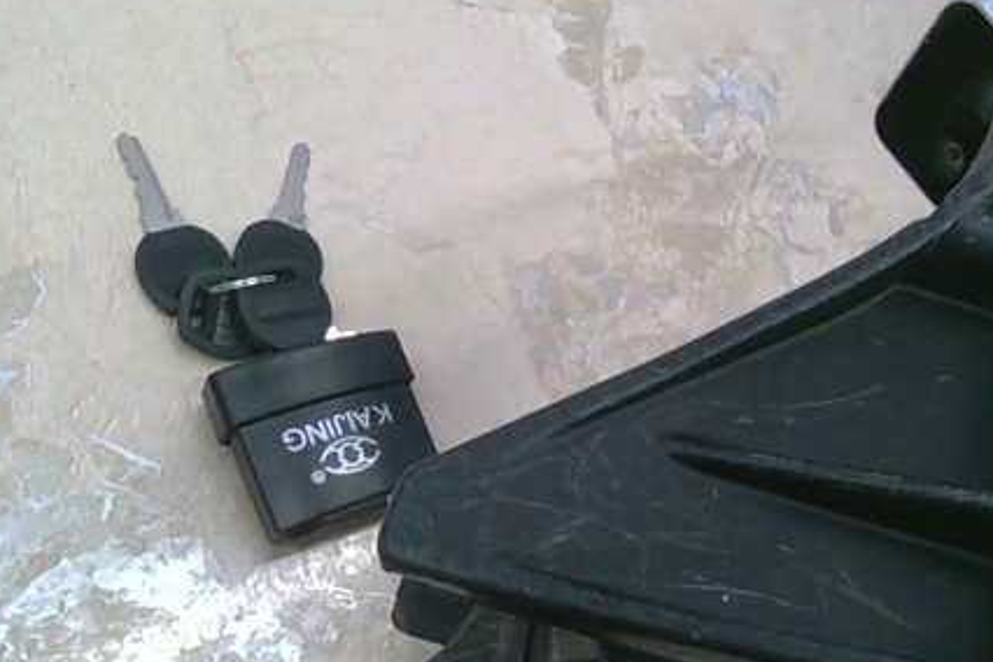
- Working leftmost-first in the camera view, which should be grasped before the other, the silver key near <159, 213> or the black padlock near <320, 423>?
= the silver key
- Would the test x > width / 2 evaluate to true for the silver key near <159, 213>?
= no
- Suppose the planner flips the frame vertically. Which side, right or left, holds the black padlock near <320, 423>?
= left
